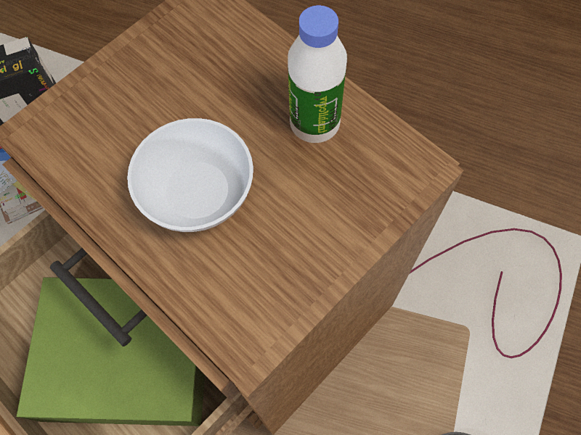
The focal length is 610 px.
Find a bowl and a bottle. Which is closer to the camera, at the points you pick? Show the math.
Bowl: at (190, 175), depth ~ 57.2 cm
Bottle: at (317, 76), depth ~ 49.3 cm
Comparison: 49.3 < 57.2
Answer: bottle
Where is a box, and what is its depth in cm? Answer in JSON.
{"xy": [102, 369], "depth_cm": 62.8}
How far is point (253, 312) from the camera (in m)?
0.524
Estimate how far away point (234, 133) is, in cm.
54.7
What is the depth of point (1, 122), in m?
1.003
